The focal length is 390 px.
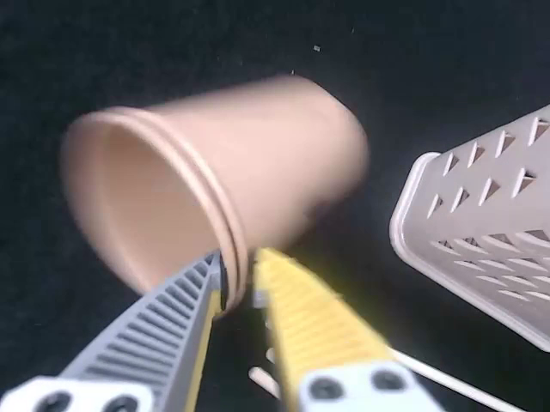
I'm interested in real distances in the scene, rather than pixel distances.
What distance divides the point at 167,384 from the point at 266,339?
0.371 ft

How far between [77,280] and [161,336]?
9.2 cm

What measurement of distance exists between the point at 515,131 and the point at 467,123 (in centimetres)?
8.9

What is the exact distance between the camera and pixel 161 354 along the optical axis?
0.279 feet

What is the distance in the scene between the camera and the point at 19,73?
0.565 feet

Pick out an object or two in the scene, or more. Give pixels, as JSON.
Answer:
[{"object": "paper cup", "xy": [259, 164]}]

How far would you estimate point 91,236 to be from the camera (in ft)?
0.55

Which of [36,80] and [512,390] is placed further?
[512,390]

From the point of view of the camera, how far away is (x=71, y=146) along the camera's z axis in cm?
16.7

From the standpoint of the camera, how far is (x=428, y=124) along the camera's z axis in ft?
0.81

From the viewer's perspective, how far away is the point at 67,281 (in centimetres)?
16.2

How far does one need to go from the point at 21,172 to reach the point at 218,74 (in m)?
0.10

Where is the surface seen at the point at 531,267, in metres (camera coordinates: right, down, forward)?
(0.111, 0.028, 0.163)

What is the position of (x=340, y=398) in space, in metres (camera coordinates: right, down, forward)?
(0.014, 0.037, 0.074)

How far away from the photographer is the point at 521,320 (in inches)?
8.71

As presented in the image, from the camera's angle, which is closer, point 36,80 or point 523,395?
point 36,80

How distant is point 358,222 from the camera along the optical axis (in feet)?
0.70

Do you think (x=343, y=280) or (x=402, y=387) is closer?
(x=402, y=387)
